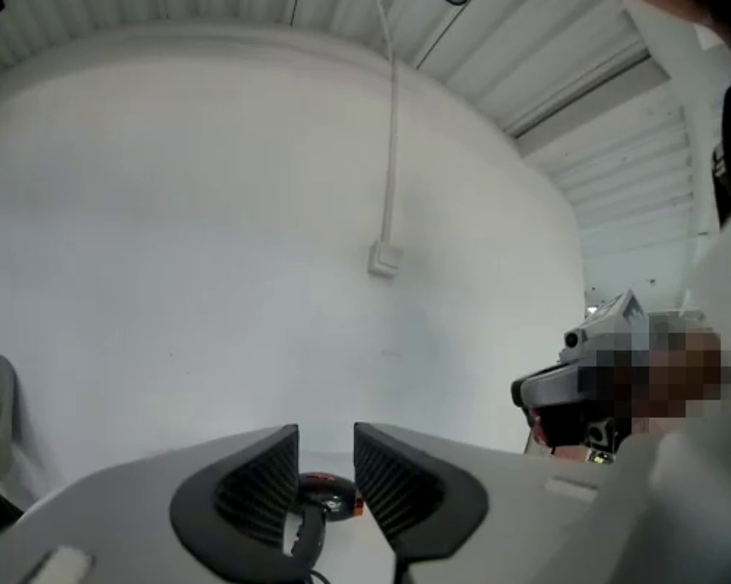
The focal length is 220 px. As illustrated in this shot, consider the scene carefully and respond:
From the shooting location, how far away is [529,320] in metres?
1.020

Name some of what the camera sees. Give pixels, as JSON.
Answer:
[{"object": "dryer", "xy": [322, 497]}]

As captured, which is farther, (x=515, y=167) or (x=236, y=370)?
(x=515, y=167)

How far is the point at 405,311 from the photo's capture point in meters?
0.699

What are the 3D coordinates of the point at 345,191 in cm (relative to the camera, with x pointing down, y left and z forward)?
(-31.9, 5.7, 67.9)

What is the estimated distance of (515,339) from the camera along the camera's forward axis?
942 millimetres

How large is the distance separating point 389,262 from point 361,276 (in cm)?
9.2

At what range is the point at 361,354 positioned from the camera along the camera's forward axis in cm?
61.6

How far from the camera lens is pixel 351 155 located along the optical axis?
2.341 ft

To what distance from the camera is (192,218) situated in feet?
1.575

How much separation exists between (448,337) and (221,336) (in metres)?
0.714

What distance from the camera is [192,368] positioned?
0.425m

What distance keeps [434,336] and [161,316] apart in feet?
2.682

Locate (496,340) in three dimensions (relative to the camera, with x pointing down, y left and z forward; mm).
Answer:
(195, -562, 876)

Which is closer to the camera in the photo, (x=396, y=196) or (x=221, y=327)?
(x=221, y=327)

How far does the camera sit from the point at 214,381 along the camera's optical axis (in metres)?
0.442

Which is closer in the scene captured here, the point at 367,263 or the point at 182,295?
the point at 182,295

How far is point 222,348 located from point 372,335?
412 mm
